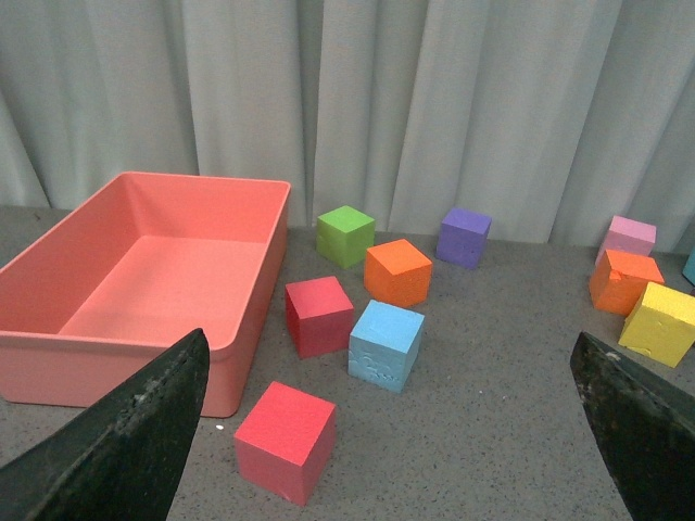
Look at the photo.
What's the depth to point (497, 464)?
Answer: 0.382 m.
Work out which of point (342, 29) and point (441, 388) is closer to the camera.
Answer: Point (441, 388).
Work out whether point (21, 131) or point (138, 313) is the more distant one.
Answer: Point (21, 131).
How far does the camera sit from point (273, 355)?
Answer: 0.477 m.
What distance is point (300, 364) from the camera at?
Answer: 0.469 m.
